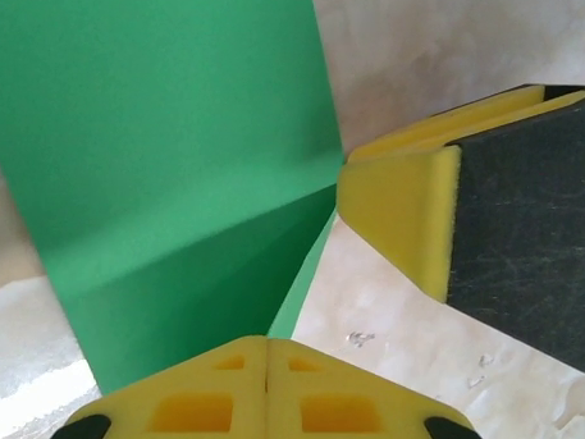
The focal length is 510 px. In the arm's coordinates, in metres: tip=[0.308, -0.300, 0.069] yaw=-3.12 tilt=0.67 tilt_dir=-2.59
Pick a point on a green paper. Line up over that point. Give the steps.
Green paper: at (128, 28)
Going straight down, the gripper lands at: (157, 282)
Offset right in the image ~ -0.006 m
Offset up in the image ~ 0.067 m
Image right, in the arm's axes = (cos(yaw), sin(yaw)) = (cos(-3.12), sin(-3.12)) = (-1.000, -0.022)
Image up, in the arm's axes = (-sin(yaw), cos(yaw)) = (0.022, -1.000)
Move = offset right * image right + offset up * image up = -0.006 * (-1.000, -0.022) + 0.067 * (0.022, -1.000) = (0.007, -0.067) m
New position = tip + move = (0.308, -0.300) + (0.007, -0.067) = (0.315, -0.367) m
Length of the move = sqrt(0.007**2 + (-0.067)**2) = 0.067 m
Lined up already (within 0.02 m)? 0.067 >= 0.02, so no
